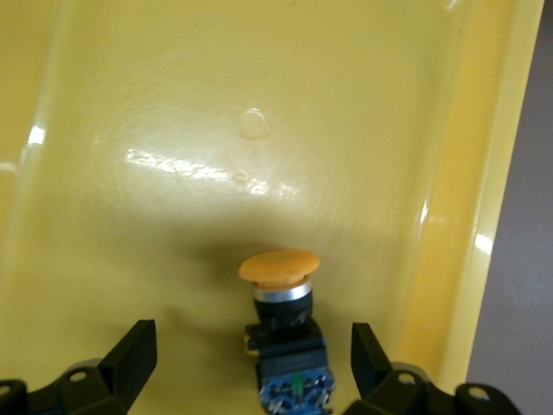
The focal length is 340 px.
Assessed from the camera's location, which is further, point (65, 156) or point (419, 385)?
point (65, 156)

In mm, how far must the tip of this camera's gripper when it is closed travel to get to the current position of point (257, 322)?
20

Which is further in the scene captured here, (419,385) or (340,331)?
(340,331)

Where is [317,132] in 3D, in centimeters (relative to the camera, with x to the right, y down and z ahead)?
(2.2, -4.2, 18.5)

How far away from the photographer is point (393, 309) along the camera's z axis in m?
0.19

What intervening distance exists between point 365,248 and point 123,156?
0.459ft

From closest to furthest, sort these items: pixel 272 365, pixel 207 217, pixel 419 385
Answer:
pixel 419 385, pixel 272 365, pixel 207 217

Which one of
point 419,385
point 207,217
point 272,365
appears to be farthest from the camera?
point 207,217

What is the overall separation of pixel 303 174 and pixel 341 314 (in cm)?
8.2

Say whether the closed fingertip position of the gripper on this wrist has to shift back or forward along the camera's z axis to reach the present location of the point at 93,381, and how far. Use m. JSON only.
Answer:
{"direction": "back", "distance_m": 0.060}

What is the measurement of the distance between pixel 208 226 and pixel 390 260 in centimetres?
10.5

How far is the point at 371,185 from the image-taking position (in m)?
0.19

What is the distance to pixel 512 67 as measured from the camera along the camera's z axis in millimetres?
168

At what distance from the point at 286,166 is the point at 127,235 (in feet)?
0.30

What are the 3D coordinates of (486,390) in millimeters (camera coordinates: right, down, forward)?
(60, 52, 96)

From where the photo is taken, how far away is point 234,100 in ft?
0.59

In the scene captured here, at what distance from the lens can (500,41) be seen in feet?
0.57

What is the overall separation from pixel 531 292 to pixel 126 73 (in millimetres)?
269

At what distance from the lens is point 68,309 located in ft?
0.56

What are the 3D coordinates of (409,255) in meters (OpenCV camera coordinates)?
(0.076, 0.027, 0.195)

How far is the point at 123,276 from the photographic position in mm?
173

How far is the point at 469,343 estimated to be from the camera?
6.83 inches

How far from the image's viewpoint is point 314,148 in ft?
0.61

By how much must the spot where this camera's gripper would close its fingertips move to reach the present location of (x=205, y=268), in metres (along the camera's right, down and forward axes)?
(-0.028, -0.028, 0.015)

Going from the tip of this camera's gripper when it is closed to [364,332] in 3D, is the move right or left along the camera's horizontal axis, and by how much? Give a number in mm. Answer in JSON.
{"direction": "right", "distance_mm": 46}

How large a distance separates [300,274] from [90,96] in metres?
0.14
